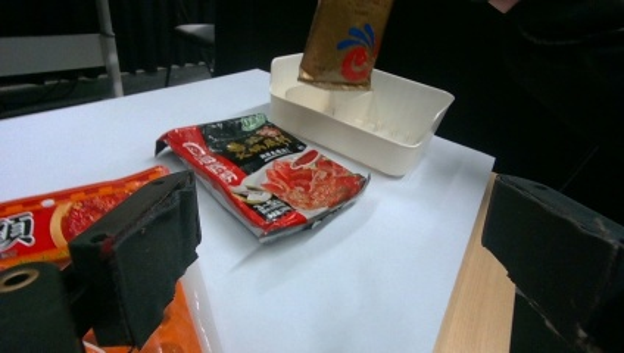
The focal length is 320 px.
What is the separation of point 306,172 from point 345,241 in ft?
0.263

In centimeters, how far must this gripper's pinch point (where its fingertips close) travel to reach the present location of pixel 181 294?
15.6

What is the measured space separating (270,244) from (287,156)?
118mm

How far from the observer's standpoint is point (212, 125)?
0.376 meters

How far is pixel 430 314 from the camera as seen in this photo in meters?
0.243

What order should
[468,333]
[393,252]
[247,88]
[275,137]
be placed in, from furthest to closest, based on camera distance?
[247,88], [275,137], [393,252], [468,333]

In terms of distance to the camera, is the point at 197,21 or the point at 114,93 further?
the point at 197,21

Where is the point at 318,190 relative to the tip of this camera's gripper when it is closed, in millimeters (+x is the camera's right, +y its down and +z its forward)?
(-3, 7, 188)

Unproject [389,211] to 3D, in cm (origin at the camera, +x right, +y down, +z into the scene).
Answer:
(8.5, 3.8, 34.6)

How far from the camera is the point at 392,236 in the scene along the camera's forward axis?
31.2 centimetres

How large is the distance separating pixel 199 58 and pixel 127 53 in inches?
21.90

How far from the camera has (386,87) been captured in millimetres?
488

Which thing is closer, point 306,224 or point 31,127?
point 306,224

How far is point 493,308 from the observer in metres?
0.260

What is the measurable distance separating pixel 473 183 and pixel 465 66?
1.189ft

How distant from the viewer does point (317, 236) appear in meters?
0.292

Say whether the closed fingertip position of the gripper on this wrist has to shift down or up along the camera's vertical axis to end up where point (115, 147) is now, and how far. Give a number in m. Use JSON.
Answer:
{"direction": "up", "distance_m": 0.039}

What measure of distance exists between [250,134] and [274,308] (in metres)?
0.231

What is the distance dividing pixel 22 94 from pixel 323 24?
81.41 inches

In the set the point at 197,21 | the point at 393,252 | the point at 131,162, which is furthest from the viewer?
the point at 197,21

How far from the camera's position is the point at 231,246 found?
26.4 centimetres

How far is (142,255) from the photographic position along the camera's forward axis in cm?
6.6

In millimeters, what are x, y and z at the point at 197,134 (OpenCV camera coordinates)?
(-127, -47, 359)

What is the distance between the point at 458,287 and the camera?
0.893ft

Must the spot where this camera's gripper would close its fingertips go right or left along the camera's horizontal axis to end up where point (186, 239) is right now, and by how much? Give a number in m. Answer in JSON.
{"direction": "left", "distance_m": 0.043}

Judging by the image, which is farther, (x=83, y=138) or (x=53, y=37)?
(x=53, y=37)

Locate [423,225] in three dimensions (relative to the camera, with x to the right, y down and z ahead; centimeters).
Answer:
(11.8, 5.2, 33.5)
